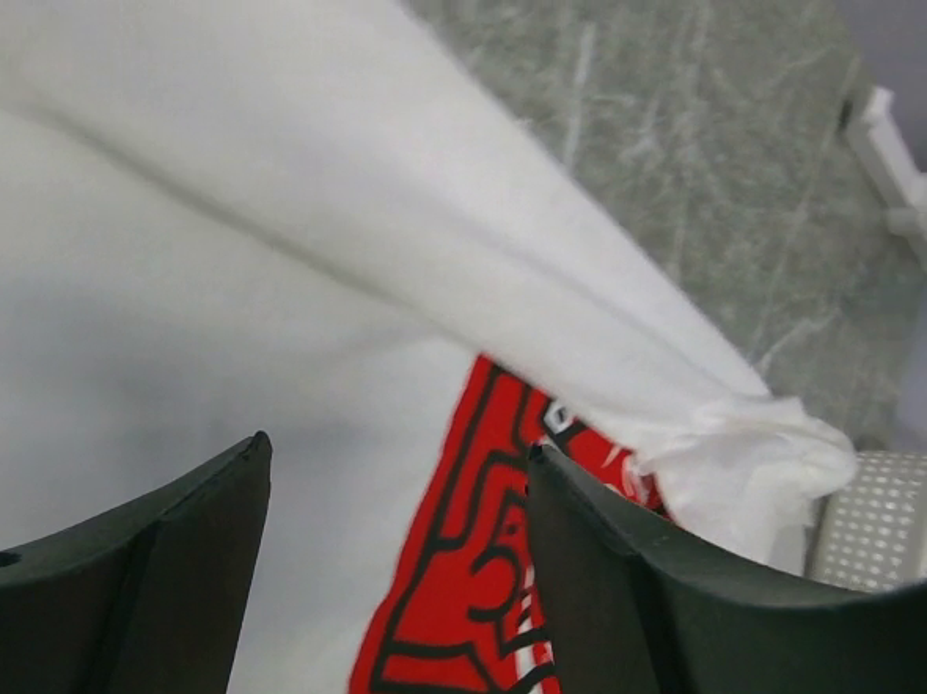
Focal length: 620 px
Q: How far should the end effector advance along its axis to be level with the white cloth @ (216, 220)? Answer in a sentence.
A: In the gripper's forward direction, the gap from the tips to the white cloth @ (216, 220) measures 8.1 centimetres.
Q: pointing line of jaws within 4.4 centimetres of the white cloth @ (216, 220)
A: Nope.
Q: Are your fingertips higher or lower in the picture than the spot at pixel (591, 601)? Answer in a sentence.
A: The fingertips are higher in the picture.
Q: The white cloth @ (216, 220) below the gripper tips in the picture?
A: Nope.
